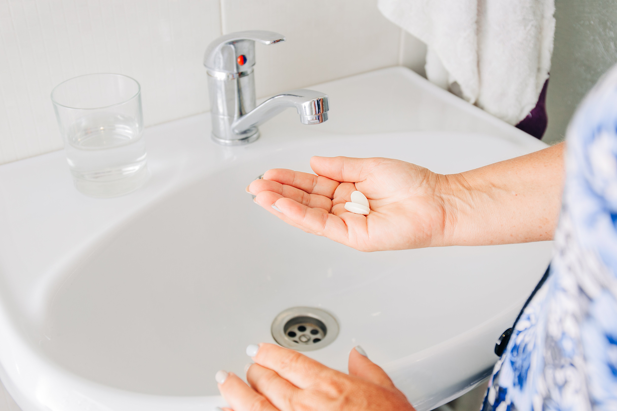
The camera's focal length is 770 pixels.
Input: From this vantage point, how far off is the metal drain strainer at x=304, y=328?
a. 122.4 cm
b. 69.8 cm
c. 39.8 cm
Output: b
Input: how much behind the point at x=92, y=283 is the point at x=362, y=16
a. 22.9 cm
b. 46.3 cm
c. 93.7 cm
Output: a
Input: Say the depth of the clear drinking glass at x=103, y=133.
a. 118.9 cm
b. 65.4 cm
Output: b
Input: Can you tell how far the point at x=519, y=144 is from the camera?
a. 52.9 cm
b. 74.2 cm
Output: b
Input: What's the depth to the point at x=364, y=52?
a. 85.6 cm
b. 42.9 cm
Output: a
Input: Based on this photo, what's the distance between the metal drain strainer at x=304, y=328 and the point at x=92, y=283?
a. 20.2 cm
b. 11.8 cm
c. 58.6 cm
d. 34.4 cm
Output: a
